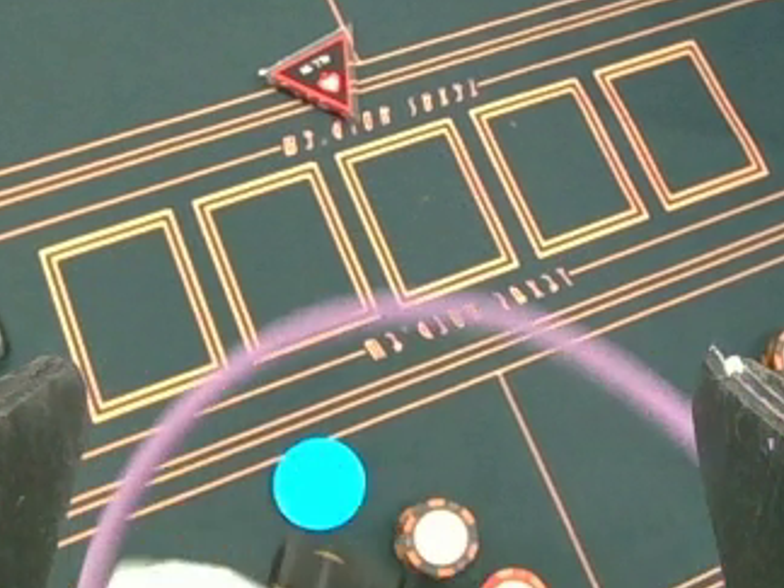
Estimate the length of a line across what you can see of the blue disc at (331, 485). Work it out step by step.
Real size ≈ 5.1 cm
Opposite edges: (272, 485), (366, 485)
Size in pixels = 366 − 272 = 94 px
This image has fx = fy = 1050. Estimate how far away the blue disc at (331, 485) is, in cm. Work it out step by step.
Depth = focal length × real size / size in pixels = 1050 × 5.1 / 94 = 57.0 cm
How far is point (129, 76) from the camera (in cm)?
65.5
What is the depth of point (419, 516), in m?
0.559
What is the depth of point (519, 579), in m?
0.567
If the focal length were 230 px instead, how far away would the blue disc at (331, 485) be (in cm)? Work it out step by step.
Depth = focal length × real size / size in pixels = 230 × 5.1 / 94 = 12.5 cm
